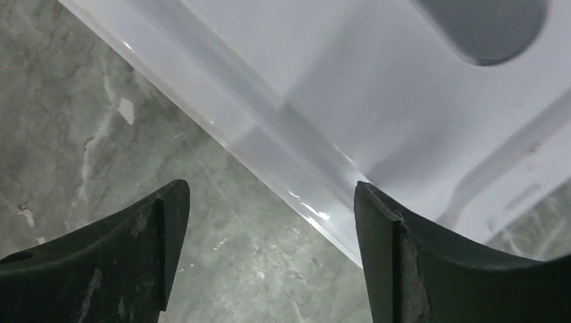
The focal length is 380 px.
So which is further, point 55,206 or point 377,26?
point 55,206

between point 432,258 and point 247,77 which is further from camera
point 247,77

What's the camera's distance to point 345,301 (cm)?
19.8

